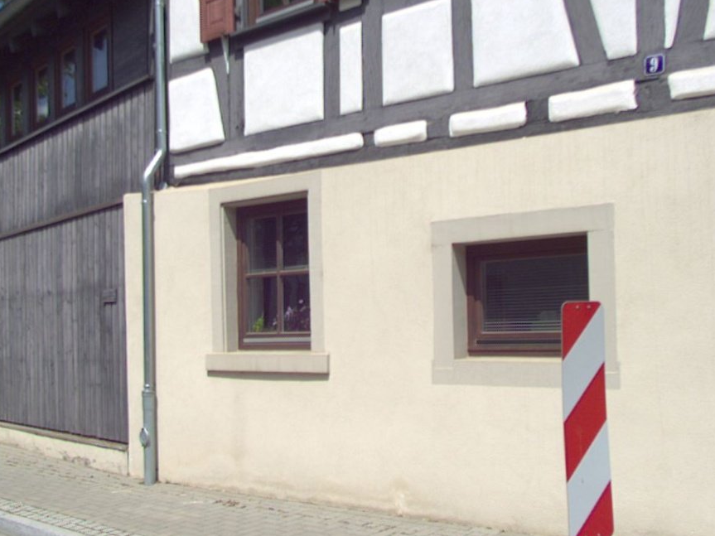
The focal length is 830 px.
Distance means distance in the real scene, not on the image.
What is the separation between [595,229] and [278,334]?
280cm

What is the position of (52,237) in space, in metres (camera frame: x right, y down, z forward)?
(-3.28, -0.32, 8.68)

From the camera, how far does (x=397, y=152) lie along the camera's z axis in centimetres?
603

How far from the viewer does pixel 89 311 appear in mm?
7976

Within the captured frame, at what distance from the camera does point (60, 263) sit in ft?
27.6

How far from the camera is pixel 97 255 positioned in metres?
7.88

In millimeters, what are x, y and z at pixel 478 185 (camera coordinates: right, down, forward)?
(761, -504, 5397)

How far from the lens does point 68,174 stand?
28.8 ft

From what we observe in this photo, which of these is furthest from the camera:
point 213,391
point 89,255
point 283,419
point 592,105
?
point 89,255

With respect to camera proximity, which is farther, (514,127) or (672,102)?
(514,127)

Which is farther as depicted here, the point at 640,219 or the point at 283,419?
the point at 283,419

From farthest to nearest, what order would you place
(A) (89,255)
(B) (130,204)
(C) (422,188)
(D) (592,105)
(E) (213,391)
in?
(A) (89,255), (B) (130,204), (E) (213,391), (C) (422,188), (D) (592,105)

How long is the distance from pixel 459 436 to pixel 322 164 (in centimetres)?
231

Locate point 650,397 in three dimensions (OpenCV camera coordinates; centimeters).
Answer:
(161, 70, 469)

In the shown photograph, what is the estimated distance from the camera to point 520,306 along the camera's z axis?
545 centimetres

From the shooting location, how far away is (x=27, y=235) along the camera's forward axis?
9.14 metres

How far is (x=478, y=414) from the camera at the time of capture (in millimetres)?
5312

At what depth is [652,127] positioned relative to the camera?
4838mm

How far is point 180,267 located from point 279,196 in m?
1.21

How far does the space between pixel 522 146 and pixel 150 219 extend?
11.4 ft

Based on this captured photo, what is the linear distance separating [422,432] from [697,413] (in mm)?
1748

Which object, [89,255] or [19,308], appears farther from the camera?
[19,308]

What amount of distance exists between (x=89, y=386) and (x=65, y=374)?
0.60 m
